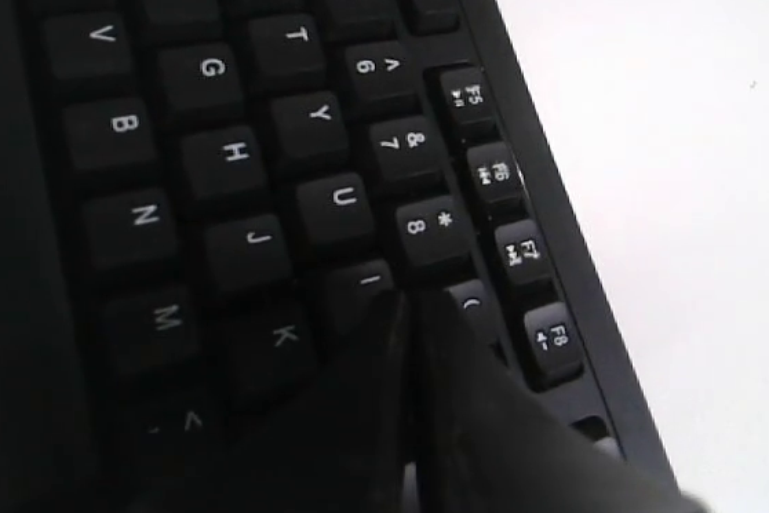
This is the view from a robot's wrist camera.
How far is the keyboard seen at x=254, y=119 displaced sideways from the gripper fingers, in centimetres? Around 3.2 cm to the left.
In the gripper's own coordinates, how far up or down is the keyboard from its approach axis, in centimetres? A correction of 3.7 cm up.
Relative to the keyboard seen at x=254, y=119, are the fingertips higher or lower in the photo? In the photo, the fingertips appear lower than the keyboard seen at x=254, y=119.
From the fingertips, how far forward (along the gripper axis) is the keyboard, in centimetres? 3.7 cm from the fingertips.
